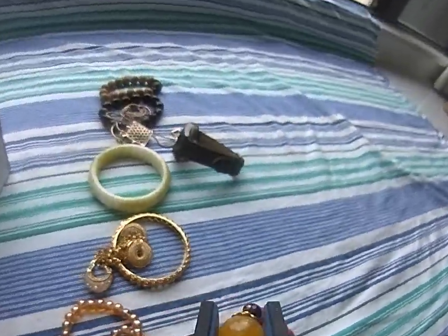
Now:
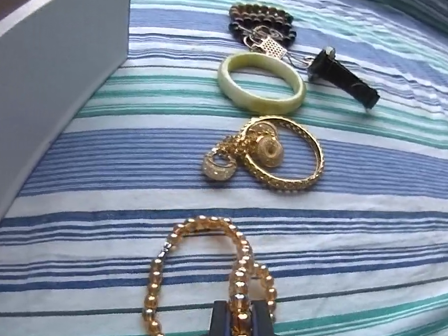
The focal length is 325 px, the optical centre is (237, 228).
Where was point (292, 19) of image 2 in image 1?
[161, 86]
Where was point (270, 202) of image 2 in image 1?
[146, 301]
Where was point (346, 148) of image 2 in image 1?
[213, 226]
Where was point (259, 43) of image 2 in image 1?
[125, 131]
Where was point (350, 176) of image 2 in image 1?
[217, 255]
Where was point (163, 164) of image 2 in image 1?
[54, 284]
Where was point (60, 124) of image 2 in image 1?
out of view
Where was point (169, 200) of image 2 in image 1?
[65, 317]
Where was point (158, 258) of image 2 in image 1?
out of view
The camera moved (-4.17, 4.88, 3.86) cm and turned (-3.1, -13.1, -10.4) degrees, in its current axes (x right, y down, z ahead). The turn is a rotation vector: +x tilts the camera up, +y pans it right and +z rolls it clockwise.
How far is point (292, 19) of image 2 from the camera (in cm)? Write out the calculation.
Match in image 1: (161, 86)
Lens distortion: too large to triangulate
Depth ≈ 32.8 cm
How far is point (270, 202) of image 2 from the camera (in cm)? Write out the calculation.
Match in image 1: (146, 301)
Lens distortion: too large to triangulate
Depth ≈ 20.0 cm
